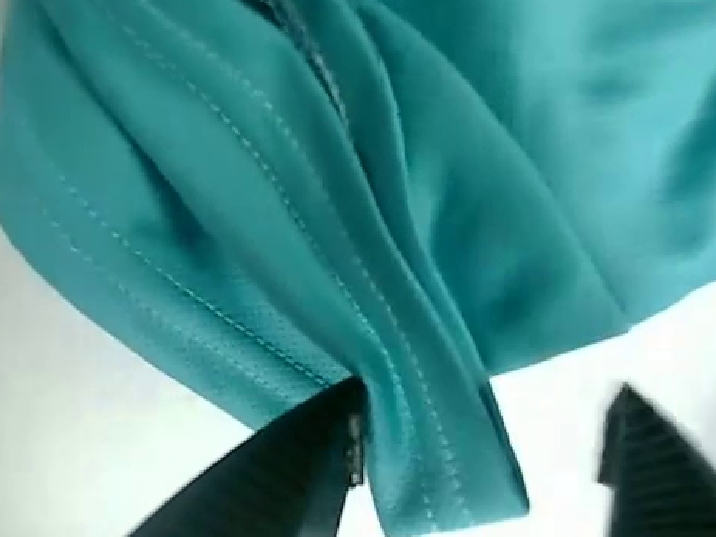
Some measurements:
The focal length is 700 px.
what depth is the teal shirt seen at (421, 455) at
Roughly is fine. About 14 centimetres.
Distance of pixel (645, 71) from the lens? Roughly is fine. Estimated at 13 centimetres.
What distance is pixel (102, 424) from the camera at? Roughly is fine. It's about 15 centimetres away.
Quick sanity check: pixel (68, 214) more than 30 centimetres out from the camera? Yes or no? no
